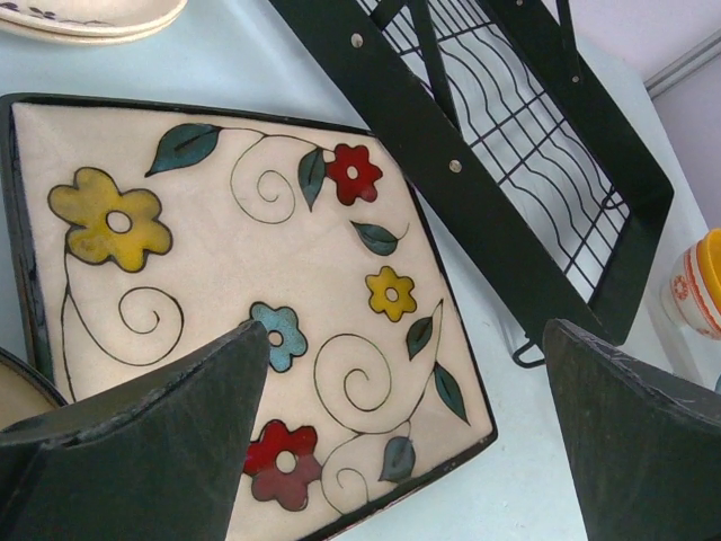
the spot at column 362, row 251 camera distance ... 29.1 centimetres
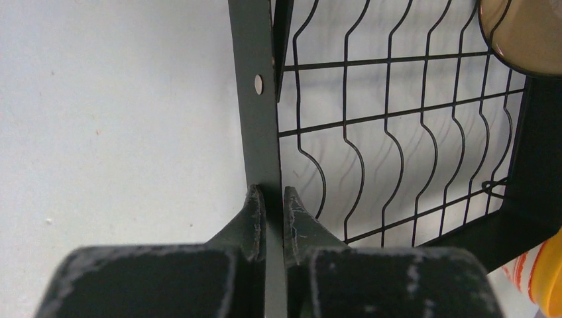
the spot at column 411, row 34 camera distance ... 19.9 centimetres
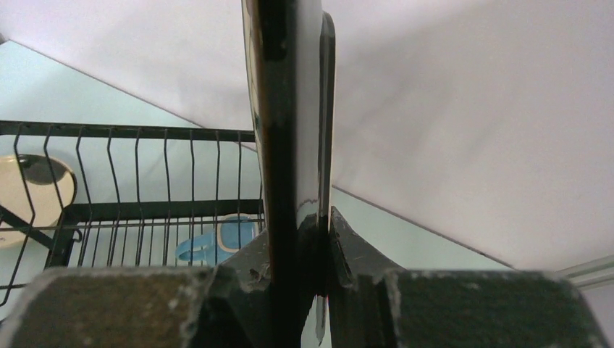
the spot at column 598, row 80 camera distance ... 31.9 centimetres
